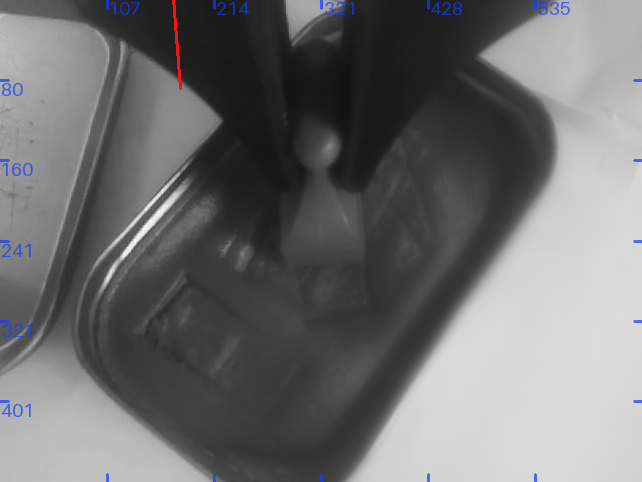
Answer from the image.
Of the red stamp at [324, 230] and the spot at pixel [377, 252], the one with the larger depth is the spot at pixel [377, 252].
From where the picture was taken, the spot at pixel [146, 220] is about 0.133 m away.
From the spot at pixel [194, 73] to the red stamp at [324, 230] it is 0.047 m.
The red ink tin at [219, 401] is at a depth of 0.125 m.
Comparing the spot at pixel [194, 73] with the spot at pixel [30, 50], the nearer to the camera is the spot at pixel [194, 73].
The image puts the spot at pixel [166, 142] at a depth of 0.149 m.
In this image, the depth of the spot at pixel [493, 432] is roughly 0.129 m.
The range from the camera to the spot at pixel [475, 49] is 0.074 m.
